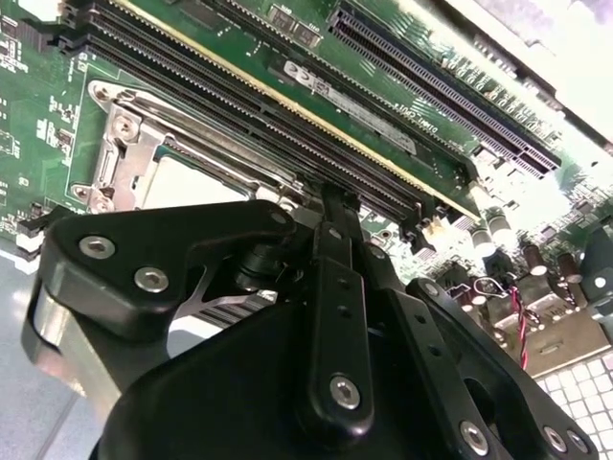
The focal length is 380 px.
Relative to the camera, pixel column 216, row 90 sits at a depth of 129 mm.
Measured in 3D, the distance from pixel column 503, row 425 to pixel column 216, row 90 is 126 mm.
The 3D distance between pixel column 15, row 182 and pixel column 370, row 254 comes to 167 mm.
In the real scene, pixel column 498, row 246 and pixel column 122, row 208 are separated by 163 mm, point to point.
